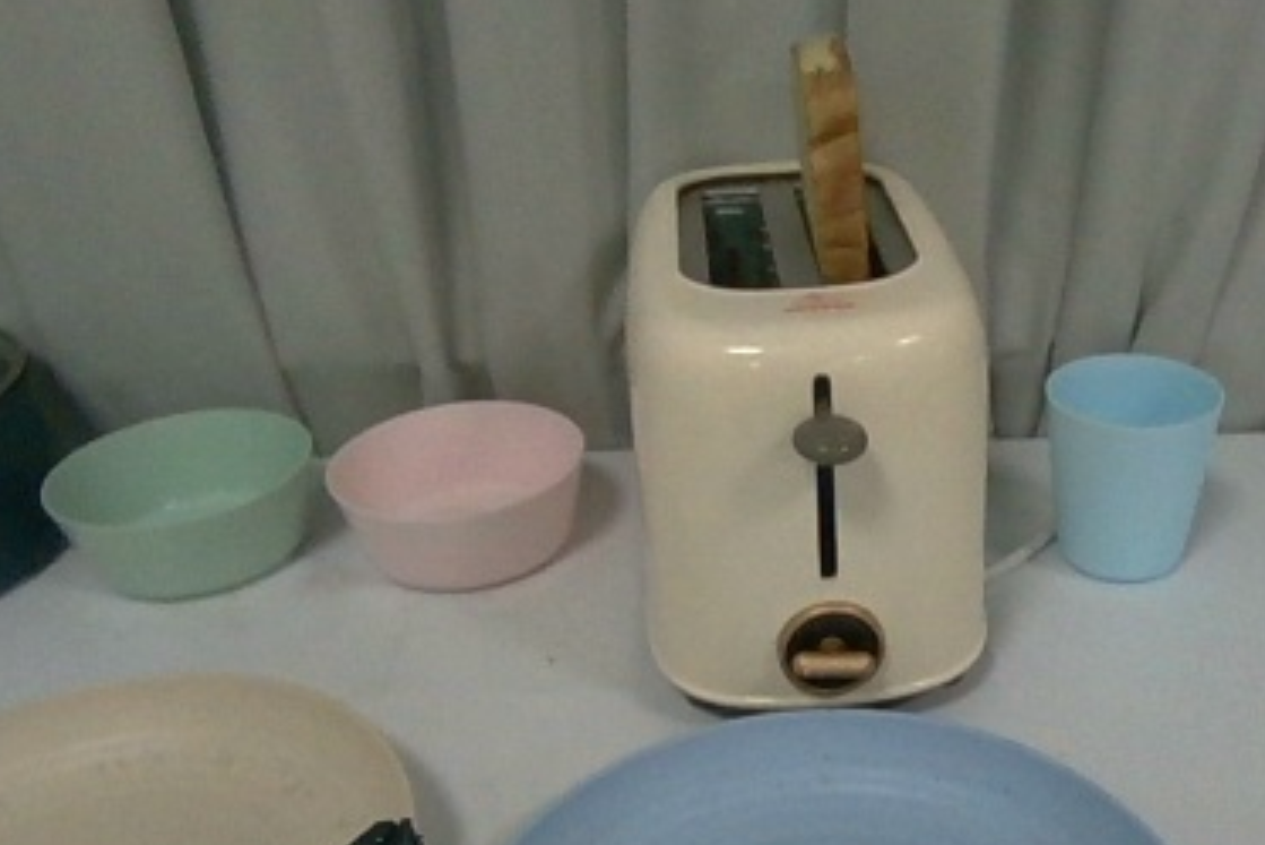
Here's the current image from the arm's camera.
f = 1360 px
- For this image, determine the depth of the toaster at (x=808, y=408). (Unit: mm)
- 456 millimetres
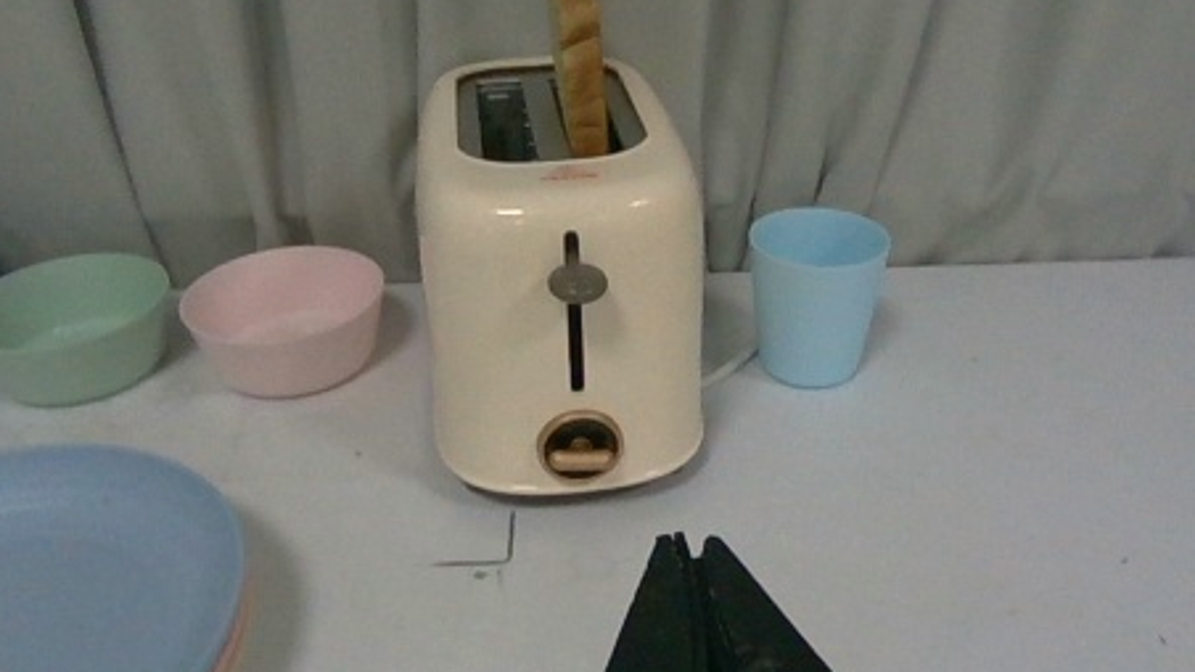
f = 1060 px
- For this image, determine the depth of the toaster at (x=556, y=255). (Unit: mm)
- 446 millimetres
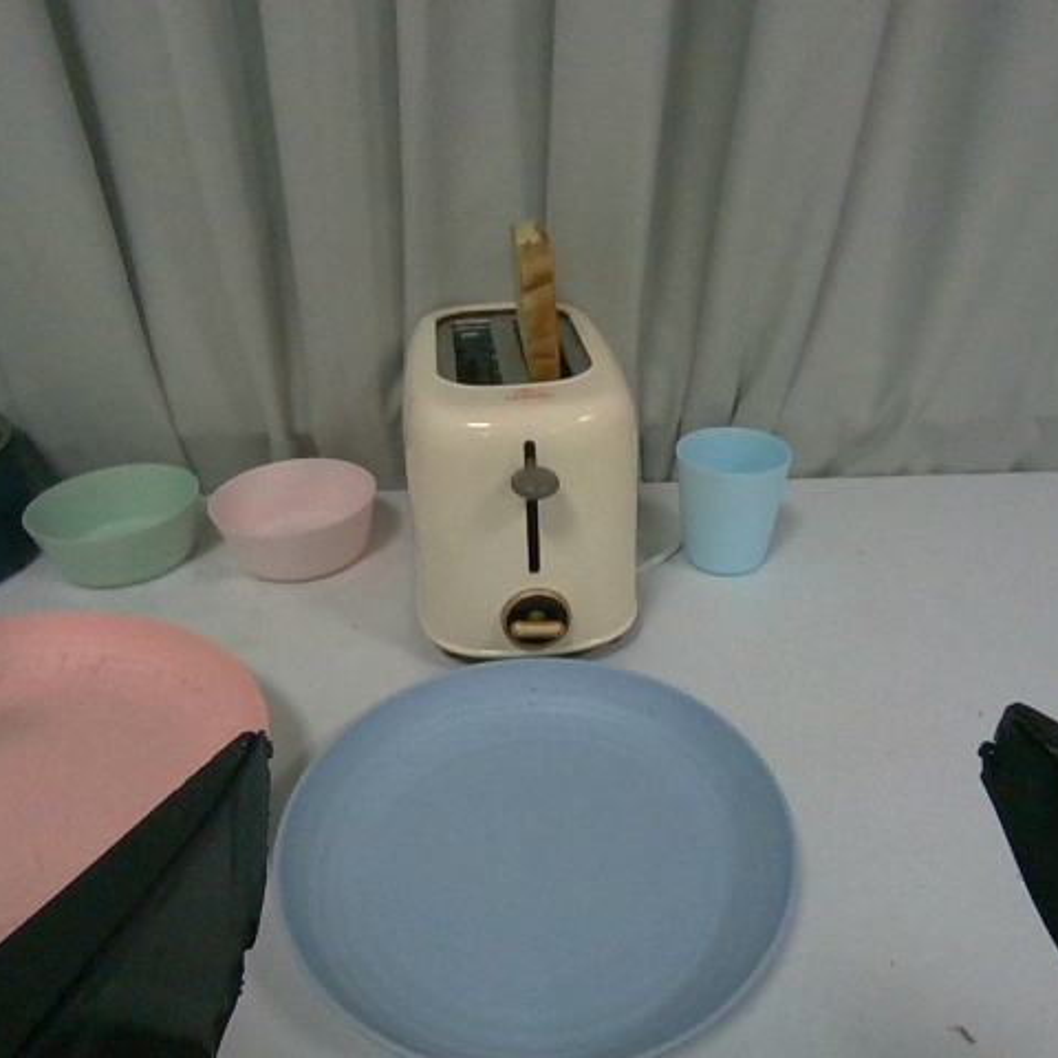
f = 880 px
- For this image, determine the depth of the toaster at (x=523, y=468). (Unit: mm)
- 450 millimetres
